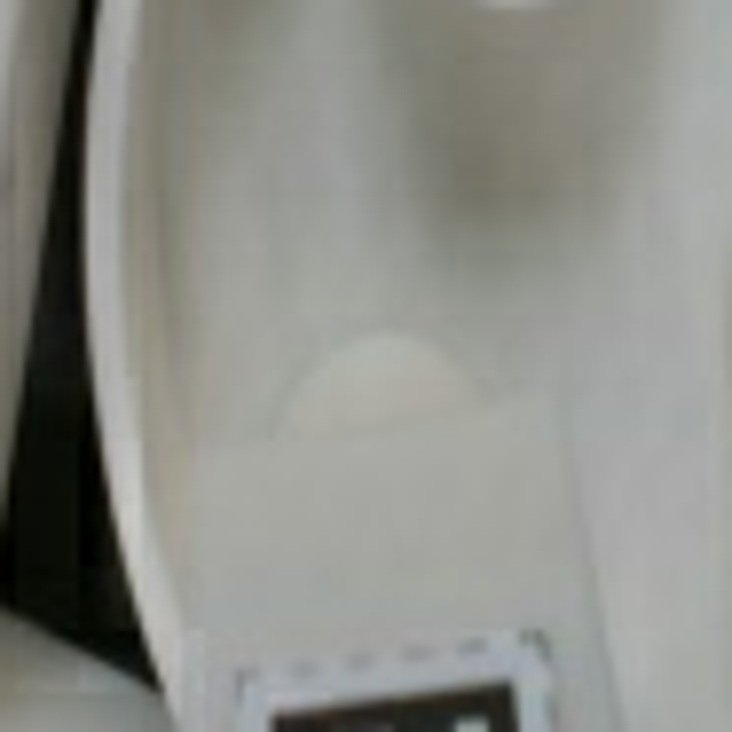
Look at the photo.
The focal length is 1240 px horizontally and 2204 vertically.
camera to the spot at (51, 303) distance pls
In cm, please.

14.8 centimetres

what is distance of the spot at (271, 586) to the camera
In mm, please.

108 millimetres

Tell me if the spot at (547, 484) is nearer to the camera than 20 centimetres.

yes

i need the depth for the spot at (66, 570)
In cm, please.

15.3 centimetres

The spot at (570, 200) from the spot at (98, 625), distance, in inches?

2.6 inches

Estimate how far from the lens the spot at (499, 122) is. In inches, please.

5.2 inches

